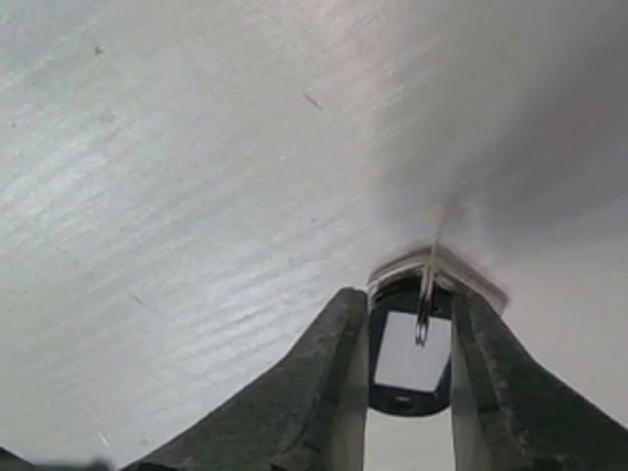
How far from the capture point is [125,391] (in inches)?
8.66

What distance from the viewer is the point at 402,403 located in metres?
0.192

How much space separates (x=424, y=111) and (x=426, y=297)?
4.0 cm

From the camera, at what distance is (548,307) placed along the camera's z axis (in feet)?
0.543

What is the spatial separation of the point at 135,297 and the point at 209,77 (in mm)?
66

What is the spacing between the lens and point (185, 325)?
0.194 metres

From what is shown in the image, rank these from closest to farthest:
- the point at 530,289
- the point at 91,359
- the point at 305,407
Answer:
the point at 305,407, the point at 530,289, the point at 91,359

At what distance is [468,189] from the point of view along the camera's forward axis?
147 mm

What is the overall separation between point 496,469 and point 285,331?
0.116 metres

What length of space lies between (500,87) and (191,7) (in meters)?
0.048

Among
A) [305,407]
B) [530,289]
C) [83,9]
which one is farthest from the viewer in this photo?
[530,289]

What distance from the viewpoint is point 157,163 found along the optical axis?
0.158 metres

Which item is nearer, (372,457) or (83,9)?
(83,9)

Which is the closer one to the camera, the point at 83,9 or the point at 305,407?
the point at 305,407

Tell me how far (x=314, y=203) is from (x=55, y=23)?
0.052m

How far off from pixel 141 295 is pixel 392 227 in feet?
0.200

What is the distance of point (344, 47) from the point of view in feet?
0.431

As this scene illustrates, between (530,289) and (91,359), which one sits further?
(91,359)

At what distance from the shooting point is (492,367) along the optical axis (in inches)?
4.01

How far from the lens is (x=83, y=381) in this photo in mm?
221

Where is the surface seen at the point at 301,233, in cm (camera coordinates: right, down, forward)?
(-0.2, 0.0, 16.4)

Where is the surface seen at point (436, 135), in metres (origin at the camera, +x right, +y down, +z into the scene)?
(0.020, -0.016, 0.140)

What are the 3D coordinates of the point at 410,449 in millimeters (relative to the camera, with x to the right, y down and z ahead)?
(25, 54, 217)
